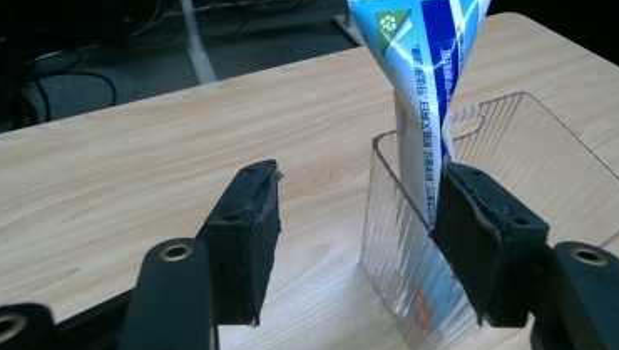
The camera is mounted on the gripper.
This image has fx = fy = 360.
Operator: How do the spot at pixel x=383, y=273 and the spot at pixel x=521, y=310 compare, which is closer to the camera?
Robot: The spot at pixel x=521, y=310
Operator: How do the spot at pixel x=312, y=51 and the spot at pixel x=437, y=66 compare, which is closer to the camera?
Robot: The spot at pixel x=437, y=66
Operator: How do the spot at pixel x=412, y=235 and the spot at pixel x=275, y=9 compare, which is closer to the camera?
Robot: The spot at pixel x=412, y=235
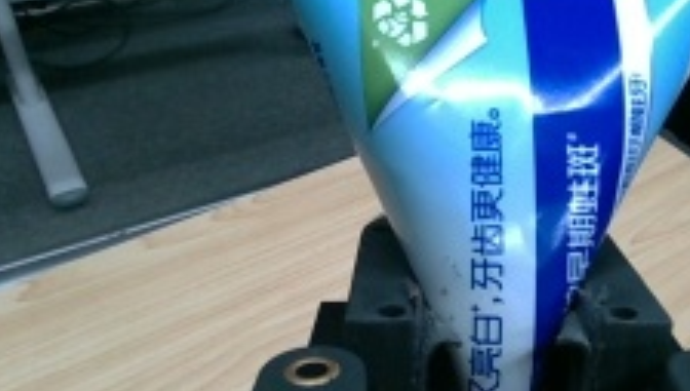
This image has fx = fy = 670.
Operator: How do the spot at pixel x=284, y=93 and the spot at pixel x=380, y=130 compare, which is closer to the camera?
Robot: The spot at pixel x=380, y=130
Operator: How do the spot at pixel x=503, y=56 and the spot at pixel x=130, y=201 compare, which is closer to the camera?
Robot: The spot at pixel x=503, y=56
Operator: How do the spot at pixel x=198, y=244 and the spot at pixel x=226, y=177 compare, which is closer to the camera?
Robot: The spot at pixel x=198, y=244
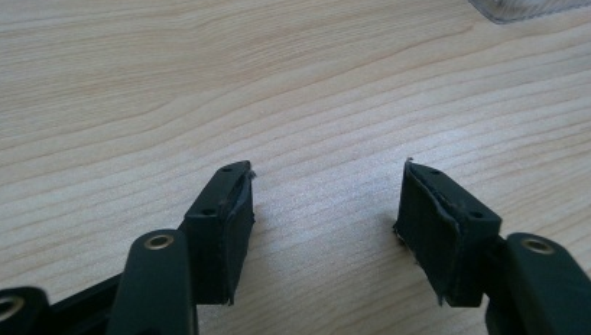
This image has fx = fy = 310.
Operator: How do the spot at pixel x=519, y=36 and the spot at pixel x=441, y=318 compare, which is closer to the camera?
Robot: The spot at pixel x=441, y=318
